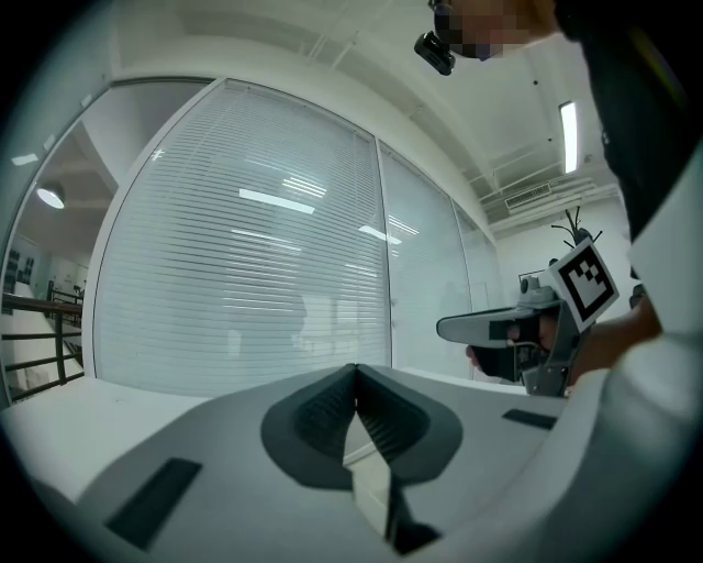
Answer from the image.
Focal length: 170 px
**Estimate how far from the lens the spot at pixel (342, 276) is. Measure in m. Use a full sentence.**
The z-distance from the camera to the spot at pixel (342, 276) is 0.642 metres.

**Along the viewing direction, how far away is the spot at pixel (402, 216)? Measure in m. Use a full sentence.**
Measured from the camera, the spot at pixel (402, 216) is 0.943 metres away.

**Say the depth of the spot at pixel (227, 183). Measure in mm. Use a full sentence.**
From the viewpoint of this photo, the spot at pixel (227, 183) is 456 millimetres away.

